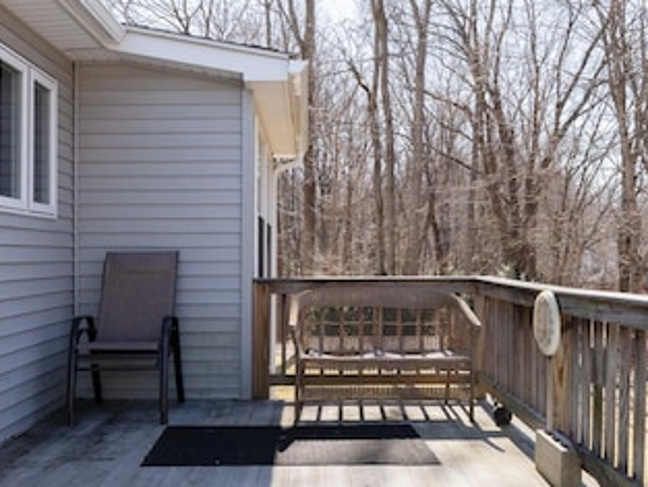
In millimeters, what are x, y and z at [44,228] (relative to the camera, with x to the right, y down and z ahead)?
(-1814, -94, 5137)

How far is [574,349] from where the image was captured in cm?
372

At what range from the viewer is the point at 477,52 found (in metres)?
14.4

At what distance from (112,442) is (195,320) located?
149 cm

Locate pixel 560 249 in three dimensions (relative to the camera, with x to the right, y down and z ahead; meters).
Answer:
(3.93, 0.12, 13.83)

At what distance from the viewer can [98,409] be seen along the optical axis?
5.46 m

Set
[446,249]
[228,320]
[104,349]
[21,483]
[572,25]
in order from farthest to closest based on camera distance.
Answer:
[446,249] → [572,25] → [228,320] → [104,349] → [21,483]

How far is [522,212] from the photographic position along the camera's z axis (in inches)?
561

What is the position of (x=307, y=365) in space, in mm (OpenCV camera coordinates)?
(-111, 795, 5214)

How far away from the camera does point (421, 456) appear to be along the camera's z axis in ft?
13.9

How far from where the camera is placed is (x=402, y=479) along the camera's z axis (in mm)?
3789

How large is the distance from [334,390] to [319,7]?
12.0 meters

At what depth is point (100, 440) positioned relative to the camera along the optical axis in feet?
14.9

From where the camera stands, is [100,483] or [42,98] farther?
[42,98]

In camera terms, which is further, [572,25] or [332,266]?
[332,266]

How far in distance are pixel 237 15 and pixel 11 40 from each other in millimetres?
11832

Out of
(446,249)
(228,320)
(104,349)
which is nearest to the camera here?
(104,349)

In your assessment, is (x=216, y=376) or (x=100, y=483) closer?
(x=100, y=483)

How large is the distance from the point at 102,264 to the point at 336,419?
2.03 m

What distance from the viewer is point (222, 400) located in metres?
5.81

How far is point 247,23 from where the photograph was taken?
16.2m

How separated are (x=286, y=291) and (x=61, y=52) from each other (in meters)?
2.31

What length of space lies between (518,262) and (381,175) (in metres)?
3.47
